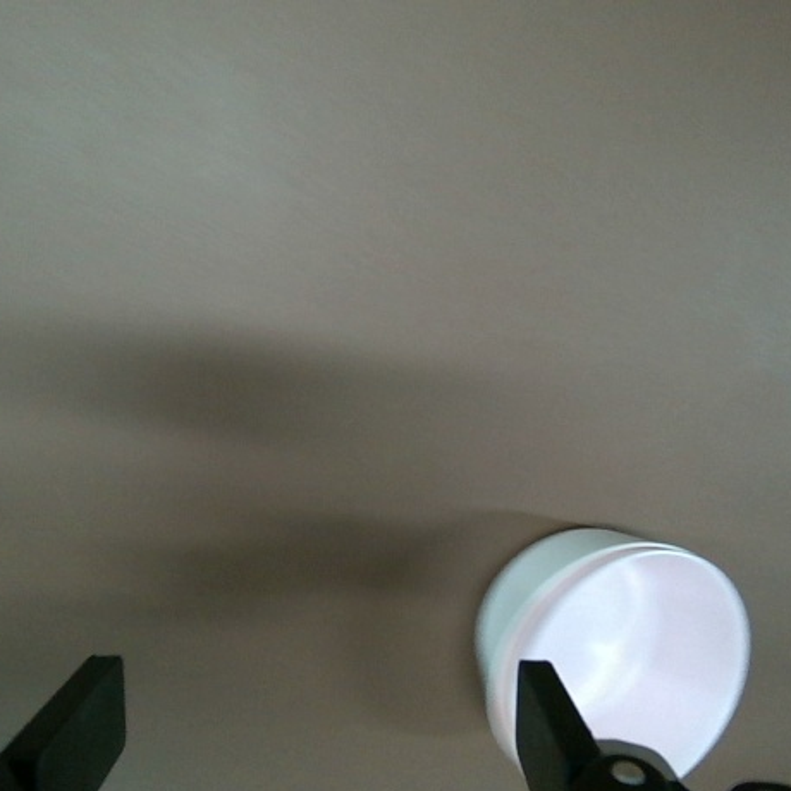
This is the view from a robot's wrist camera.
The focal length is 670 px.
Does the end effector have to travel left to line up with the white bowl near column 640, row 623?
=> No.
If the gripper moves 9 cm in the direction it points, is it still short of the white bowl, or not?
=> Yes.
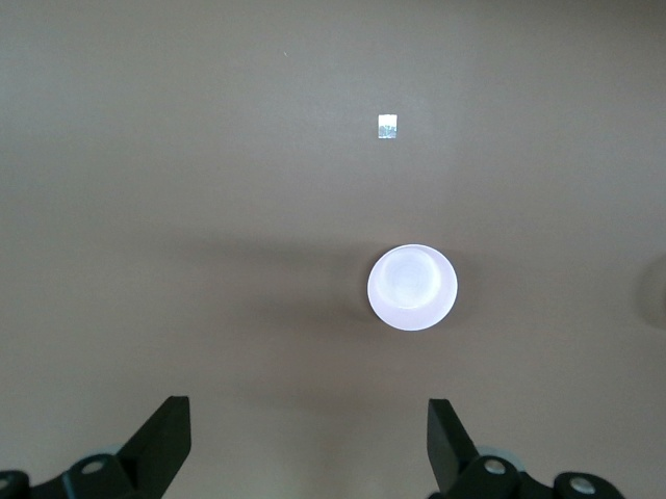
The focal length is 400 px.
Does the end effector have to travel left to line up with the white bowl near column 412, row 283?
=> No.
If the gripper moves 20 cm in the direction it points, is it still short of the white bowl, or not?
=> Yes.
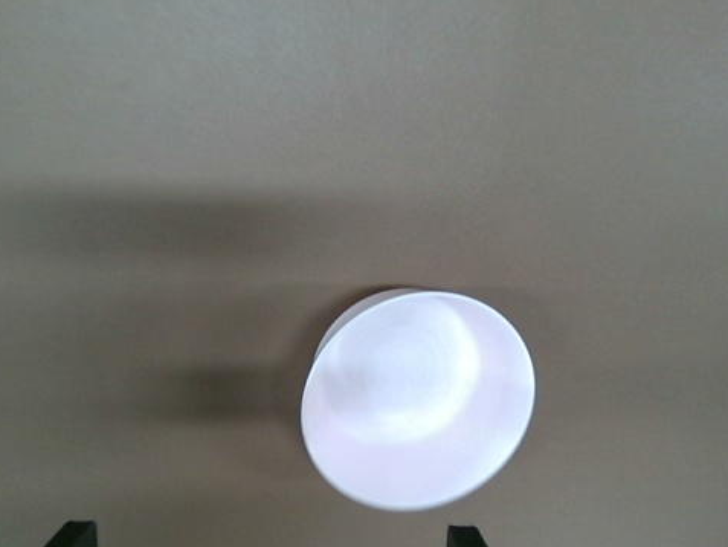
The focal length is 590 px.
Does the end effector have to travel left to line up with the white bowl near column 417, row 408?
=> No.
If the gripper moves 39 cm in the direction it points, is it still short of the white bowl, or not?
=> No.
